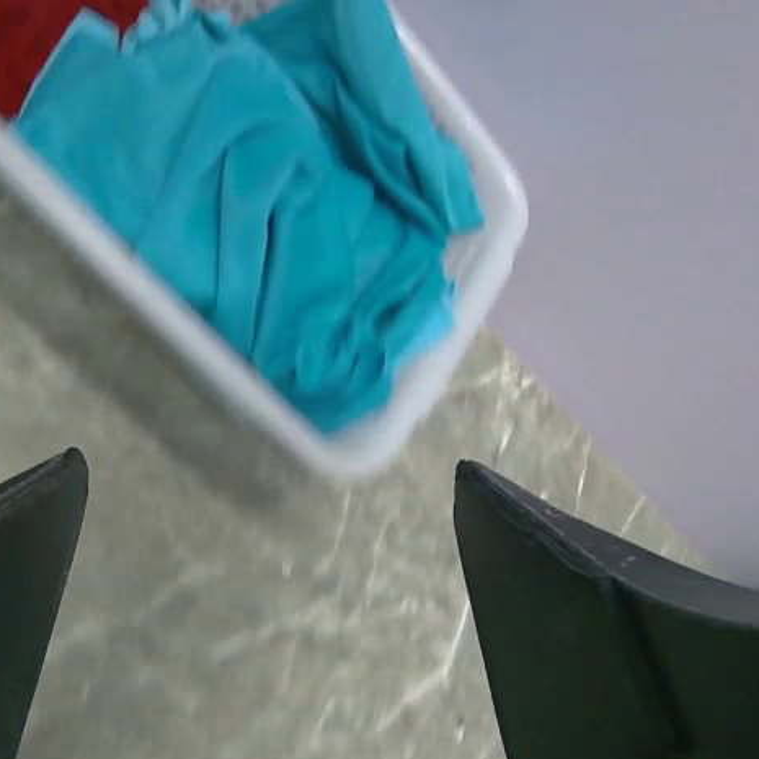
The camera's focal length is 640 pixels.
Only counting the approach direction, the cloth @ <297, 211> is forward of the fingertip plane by 7 inches.
